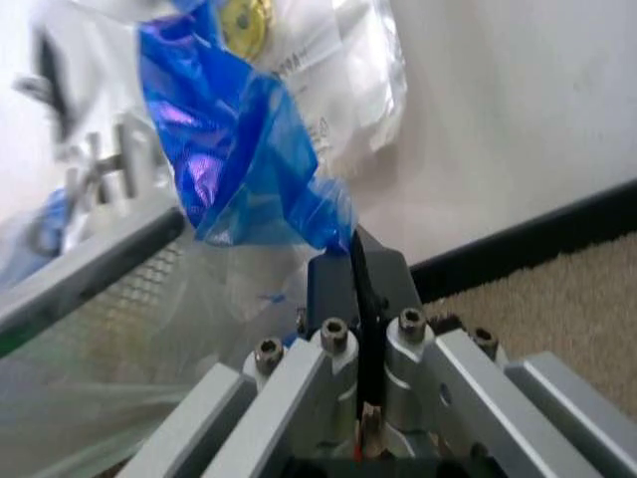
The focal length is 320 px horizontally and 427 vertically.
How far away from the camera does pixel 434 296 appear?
46.9 centimetres

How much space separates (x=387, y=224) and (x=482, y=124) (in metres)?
0.150

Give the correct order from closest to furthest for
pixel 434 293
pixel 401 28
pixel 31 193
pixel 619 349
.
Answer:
pixel 619 349 → pixel 401 28 → pixel 434 293 → pixel 31 193

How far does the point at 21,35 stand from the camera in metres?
0.516

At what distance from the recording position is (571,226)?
0.400 meters

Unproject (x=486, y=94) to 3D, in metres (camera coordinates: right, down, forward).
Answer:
(0.202, -0.132, 0.383)

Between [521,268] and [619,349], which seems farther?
[521,268]

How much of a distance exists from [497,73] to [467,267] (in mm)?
188

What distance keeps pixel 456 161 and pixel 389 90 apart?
0.498ft

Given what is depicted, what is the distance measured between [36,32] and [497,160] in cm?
69.7

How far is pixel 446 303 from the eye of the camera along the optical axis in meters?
0.462

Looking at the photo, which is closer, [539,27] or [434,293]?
[539,27]

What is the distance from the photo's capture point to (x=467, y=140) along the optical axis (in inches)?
15.84

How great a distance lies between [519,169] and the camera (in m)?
0.400

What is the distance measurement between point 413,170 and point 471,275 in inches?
5.42

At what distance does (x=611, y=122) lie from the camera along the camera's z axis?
0.363m

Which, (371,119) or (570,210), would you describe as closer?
(371,119)

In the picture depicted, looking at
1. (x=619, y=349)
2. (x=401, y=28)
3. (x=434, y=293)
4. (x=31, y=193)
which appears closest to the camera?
(x=619, y=349)

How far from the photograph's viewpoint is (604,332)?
0.322 m

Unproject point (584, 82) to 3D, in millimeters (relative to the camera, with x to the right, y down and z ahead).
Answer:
(299, -133, 357)

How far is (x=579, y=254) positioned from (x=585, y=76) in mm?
159

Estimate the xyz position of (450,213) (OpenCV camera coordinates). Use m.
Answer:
(0.180, -0.029, 0.433)

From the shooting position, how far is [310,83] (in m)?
0.354
